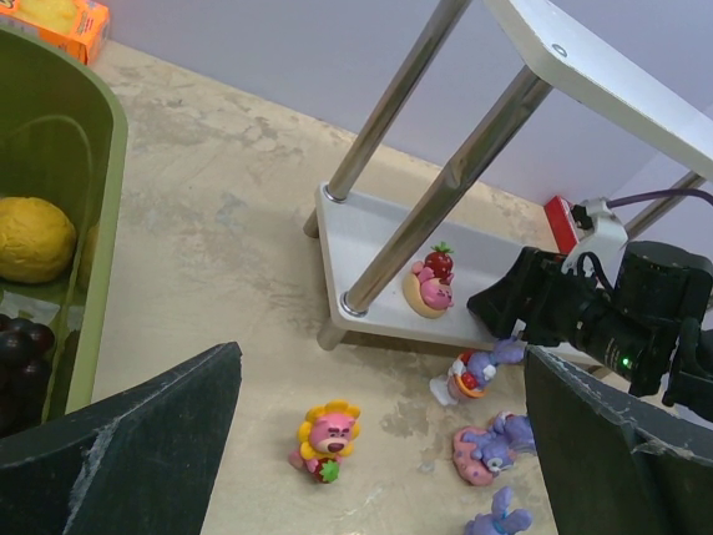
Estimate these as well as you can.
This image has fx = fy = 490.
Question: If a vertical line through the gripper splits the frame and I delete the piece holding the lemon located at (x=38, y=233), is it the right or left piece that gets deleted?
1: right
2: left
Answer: 2

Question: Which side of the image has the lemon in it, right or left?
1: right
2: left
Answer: 2

